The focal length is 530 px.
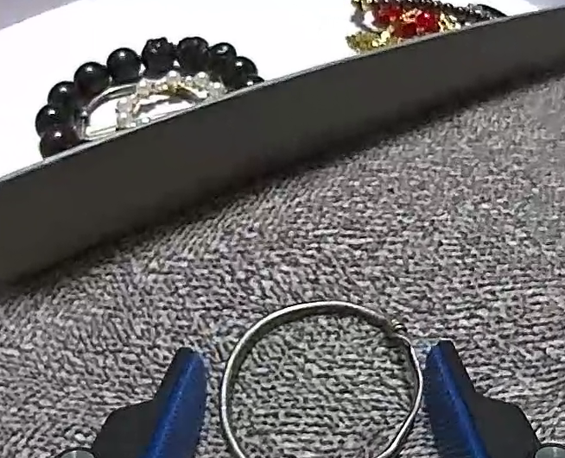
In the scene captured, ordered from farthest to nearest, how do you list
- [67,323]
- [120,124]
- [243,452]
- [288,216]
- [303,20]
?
[303,20] > [120,124] > [288,216] > [67,323] > [243,452]

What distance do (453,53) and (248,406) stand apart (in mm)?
131

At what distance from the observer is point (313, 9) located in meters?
0.246

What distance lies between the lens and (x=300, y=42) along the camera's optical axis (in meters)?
0.223

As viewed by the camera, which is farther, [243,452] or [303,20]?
[303,20]

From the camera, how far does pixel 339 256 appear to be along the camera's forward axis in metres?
0.141

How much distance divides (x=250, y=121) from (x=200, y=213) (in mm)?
31

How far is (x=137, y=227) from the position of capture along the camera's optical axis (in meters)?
0.149

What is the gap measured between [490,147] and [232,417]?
123 millimetres

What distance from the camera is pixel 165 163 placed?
0.138 m

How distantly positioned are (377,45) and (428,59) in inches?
2.31

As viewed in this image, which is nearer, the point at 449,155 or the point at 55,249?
the point at 55,249

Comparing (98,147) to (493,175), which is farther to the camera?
(493,175)

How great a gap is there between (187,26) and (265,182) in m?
0.119

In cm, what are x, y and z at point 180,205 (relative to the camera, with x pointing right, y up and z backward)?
(-3.0, 0.7, -15.2)

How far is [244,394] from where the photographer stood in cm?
11.6

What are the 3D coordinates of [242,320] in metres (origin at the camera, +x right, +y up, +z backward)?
(-0.010, -0.022, -0.129)

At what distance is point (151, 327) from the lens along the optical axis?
0.129m

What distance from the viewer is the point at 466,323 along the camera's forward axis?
12.7 centimetres

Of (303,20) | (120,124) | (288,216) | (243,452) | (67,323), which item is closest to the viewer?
(243,452)

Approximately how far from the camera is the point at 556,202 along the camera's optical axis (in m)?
0.153

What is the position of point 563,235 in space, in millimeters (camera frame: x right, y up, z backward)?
(84, -2, -144)

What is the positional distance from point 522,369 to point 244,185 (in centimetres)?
9.4
